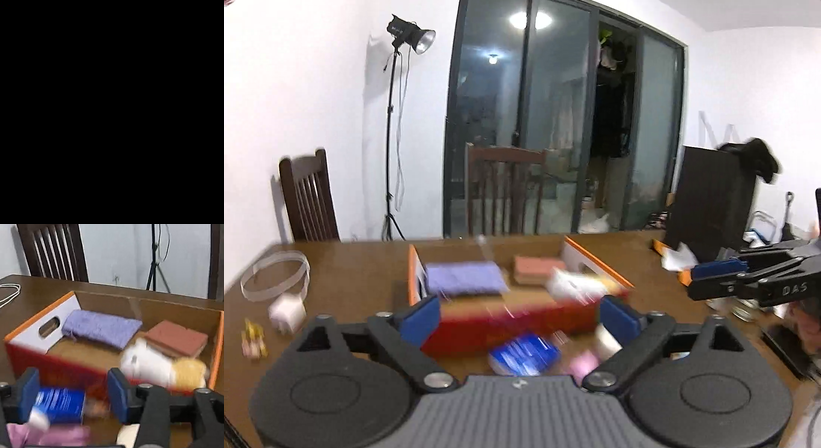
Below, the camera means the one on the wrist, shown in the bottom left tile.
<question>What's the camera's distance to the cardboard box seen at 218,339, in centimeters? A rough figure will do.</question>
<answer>36 cm</answer>
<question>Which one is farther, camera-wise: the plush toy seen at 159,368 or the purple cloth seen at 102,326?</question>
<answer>The purple cloth</answer>
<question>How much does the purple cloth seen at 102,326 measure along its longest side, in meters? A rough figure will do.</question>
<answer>0.14 m</answer>
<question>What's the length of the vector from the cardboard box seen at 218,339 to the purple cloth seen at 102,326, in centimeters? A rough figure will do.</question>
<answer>22 cm</answer>
